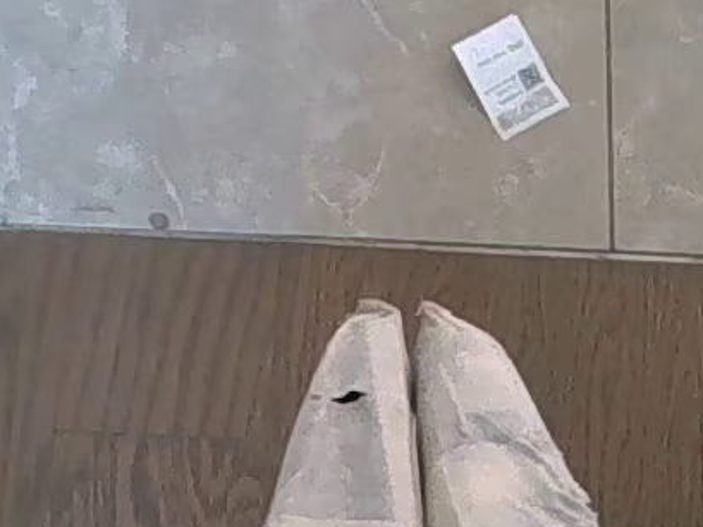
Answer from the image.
i need the depth for pixel (552,275)
In cm, please. 70.9 centimeters.
how far between pixel (43,443) and pixel (552,275)
In cm, please. The distance is about 32.9 centimeters.
In three-dimensional space, how far apart are pixel (325,218) and pixel (236,28), in cm? Estimated: 15.1 centimeters.
What's the length of the vector from pixel (26,436) to pixel (260,71), in cm? Estimated: 28.5 centimeters.
How far does pixel (43,443) lie from the point of view of this shot, in cm? Roughly 65.4 centimeters.
What's the distance to pixel (236,28) from the camera position, in cm? The camera is 76.9 centimeters from pixel (236,28).
